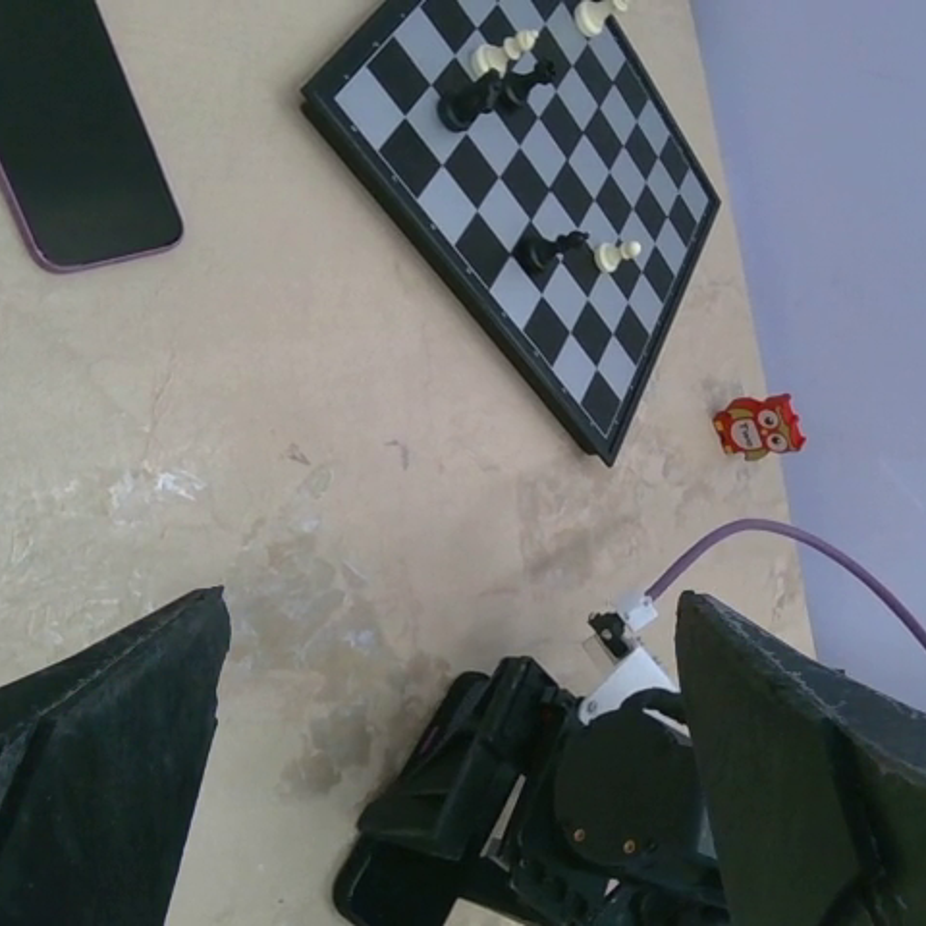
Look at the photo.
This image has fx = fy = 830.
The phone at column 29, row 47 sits 0.347 m from the gripper's fingertips.
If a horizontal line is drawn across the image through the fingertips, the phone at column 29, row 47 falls above it.
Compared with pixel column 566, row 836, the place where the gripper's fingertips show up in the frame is higher.
